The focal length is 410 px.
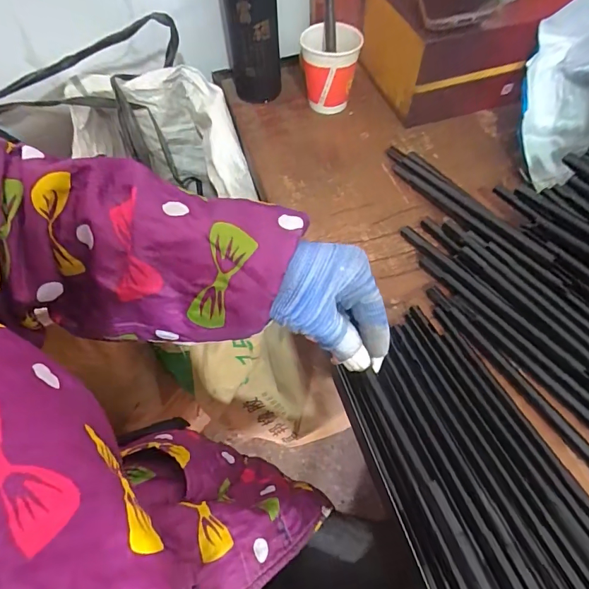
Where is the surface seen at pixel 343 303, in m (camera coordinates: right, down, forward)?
(0.032, 0.006, 0.270)

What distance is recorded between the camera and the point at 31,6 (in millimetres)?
506

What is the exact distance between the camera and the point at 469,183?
0.48 metres

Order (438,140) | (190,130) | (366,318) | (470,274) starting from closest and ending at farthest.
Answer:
(366,318) → (470,274) → (438,140) → (190,130)

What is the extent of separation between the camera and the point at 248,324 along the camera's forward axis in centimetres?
25.9

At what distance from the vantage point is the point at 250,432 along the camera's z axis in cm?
73.6

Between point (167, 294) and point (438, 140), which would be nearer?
point (167, 294)

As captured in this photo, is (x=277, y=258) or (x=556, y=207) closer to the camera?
(x=277, y=258)

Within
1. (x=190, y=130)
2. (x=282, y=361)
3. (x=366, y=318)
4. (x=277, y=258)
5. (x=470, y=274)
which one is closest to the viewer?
(x=277, y=258)

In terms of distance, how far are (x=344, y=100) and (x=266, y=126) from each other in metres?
0.11

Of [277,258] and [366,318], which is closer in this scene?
[277,258]

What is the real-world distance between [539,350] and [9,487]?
0.39m

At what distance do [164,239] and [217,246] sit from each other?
0.106 ft

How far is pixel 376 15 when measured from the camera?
550mm

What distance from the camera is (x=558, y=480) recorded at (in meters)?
0.31

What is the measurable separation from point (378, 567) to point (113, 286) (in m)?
0.37

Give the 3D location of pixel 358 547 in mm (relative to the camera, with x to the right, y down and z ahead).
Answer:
(64, 253, 407)

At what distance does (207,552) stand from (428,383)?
0.709 ft

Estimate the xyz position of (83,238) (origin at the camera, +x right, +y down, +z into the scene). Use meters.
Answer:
(-0.135, -0.036, 0.260)

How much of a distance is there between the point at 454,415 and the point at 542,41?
455 millimetres

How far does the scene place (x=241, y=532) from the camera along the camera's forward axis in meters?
0.33

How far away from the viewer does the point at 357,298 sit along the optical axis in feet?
0.87

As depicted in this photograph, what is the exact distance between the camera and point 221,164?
51.6 centimetres
